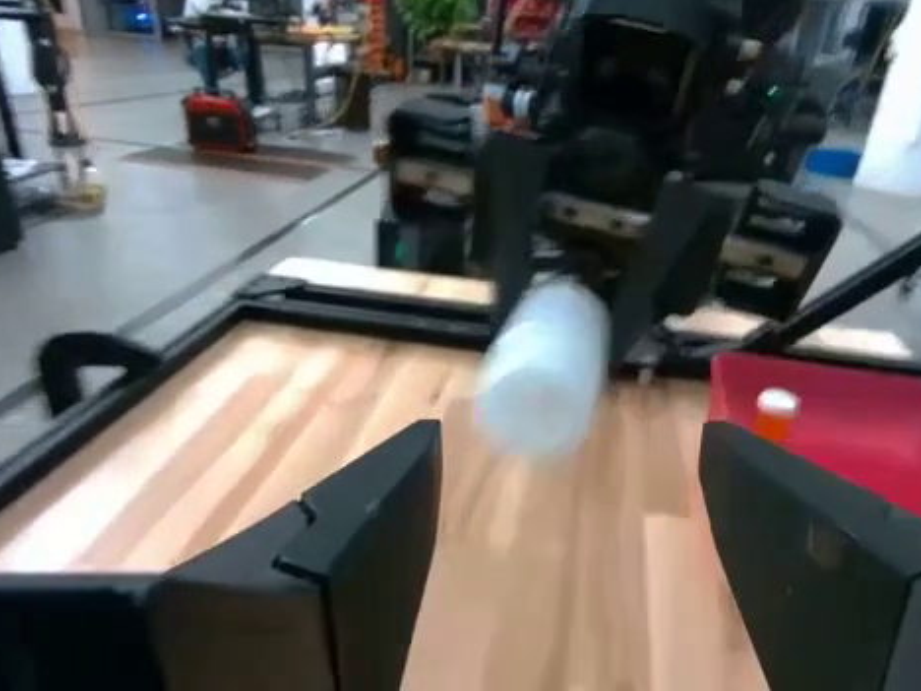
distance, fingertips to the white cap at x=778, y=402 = 42 cm
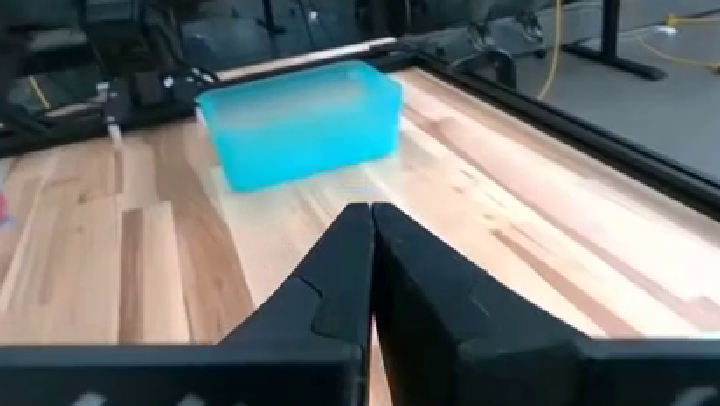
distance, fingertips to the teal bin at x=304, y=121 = 40 cm
